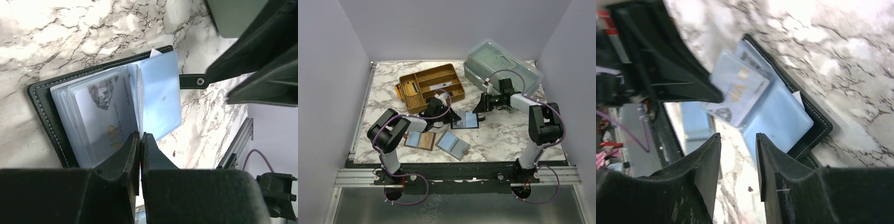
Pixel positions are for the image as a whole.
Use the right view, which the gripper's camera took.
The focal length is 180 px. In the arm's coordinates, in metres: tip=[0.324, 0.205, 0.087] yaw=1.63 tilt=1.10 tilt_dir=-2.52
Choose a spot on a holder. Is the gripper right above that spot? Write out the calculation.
Holder: at (819, 126)
Going straight down, the gripper lands at: (780, 131)
Error right in the image ≈ 0.040 m
Error up in the image ≈ 0.007 m
Image right, in the arm's axes = (cos(yaw), sin(yaw)) = (cos(1.63), sin(1.63)) = (-0.059, 0.998)
Image up, in the arm's axes = (-sin(yaw), cos(yaw)) = (-0.998, -0.059)
Move = error right · image right + error up · image up = 0.040 · (-0.059, 0.998) + 0.007 · (-0.998, -0.059) = (-0.009, 0.040) m
Goal = tip + move = (0.324, 0.205) + (-0.009, 0.040) = (0.315, 0.245) m
Distance to move = √((-0.009)² + 0.040²) = 0.041 m
Lined up (within 0.02 m)? 0.041 ≥ 0.02, so no
